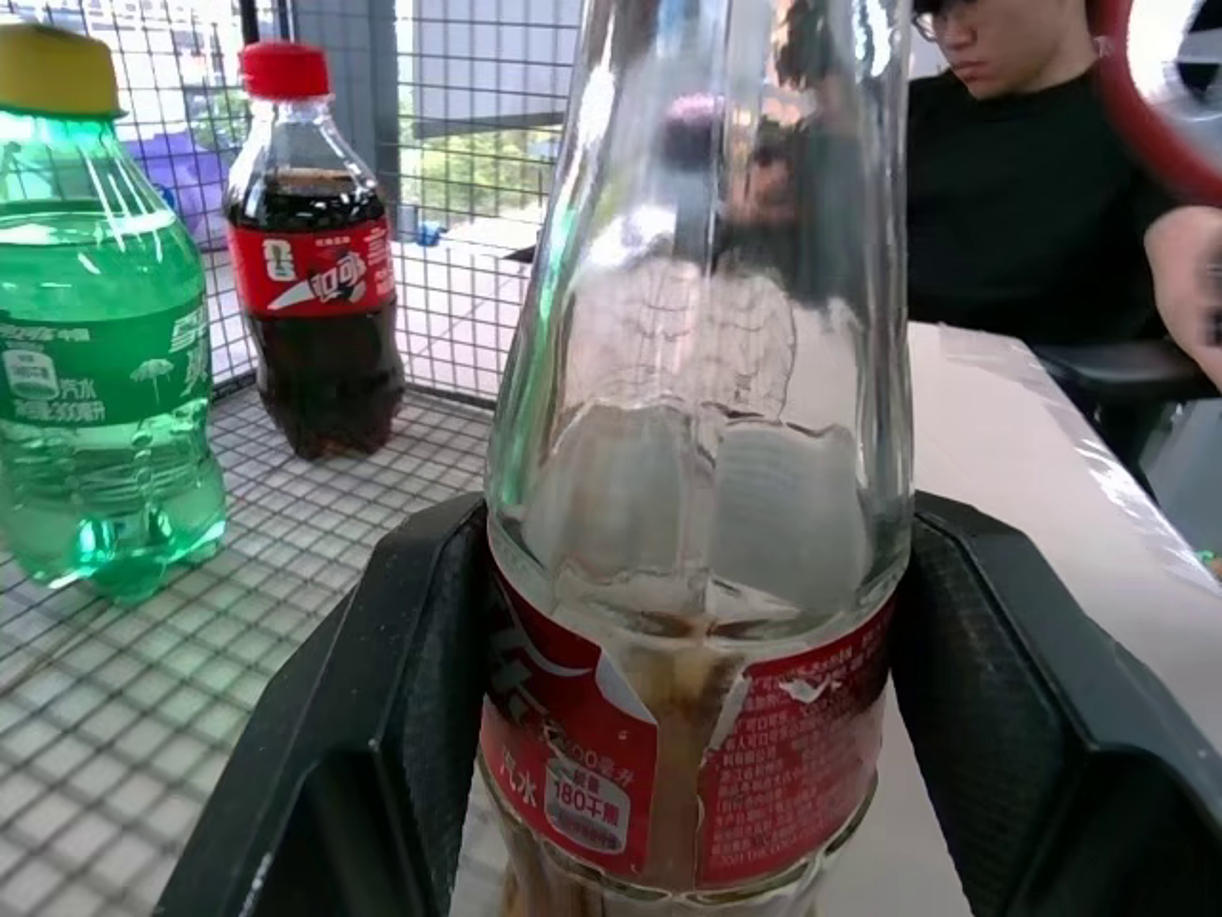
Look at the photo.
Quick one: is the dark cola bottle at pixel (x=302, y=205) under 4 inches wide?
yes

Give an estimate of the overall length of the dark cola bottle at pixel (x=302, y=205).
~6.1 inches

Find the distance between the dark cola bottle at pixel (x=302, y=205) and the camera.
~10.7 inches

